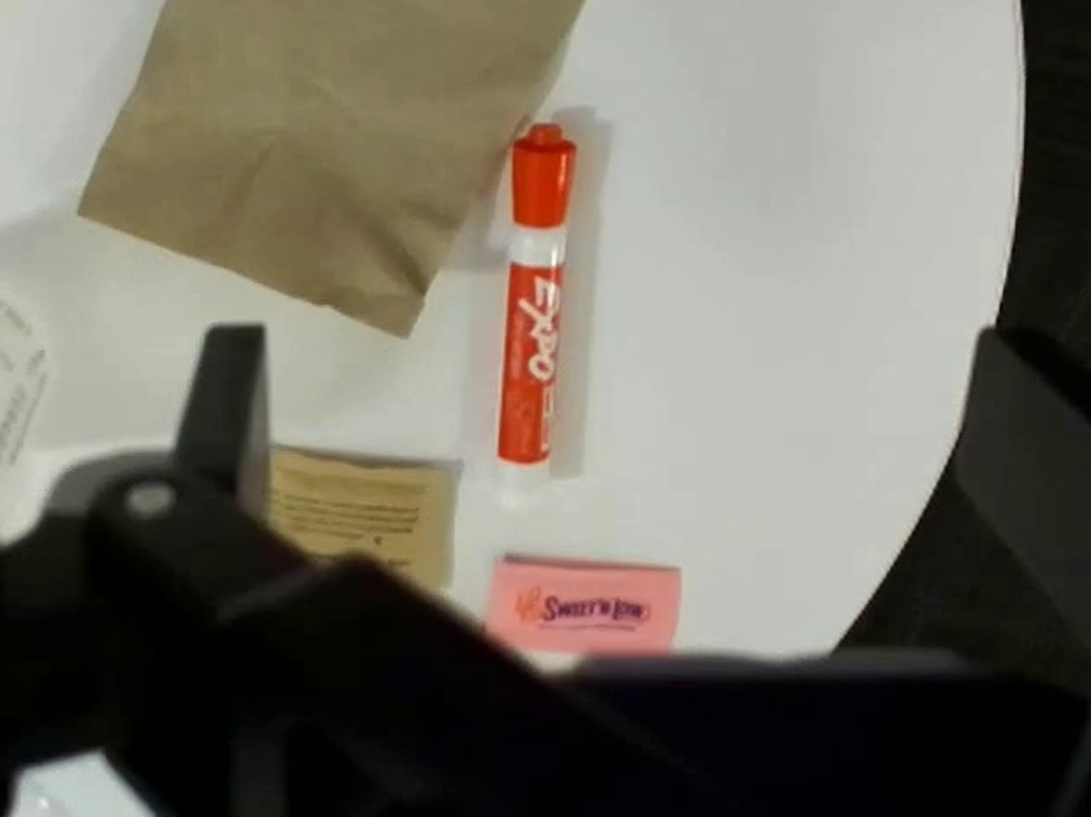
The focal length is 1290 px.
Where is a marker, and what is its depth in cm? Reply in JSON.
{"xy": [543, 150], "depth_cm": 36.0}
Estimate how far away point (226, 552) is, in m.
0.107
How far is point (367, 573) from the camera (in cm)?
9.7
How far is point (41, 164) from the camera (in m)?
0.376
